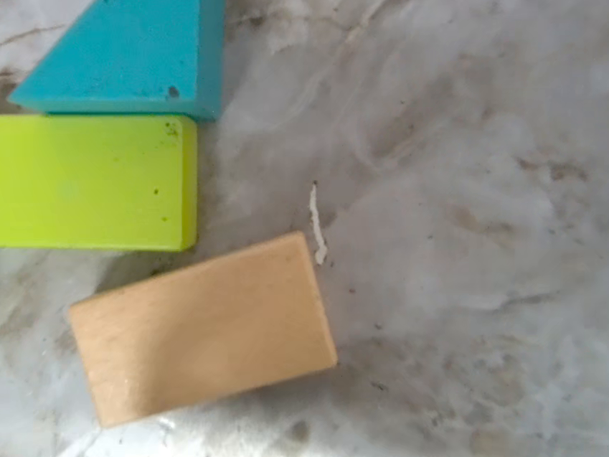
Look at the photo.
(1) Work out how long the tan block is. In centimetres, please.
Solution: 5.8 centimeters
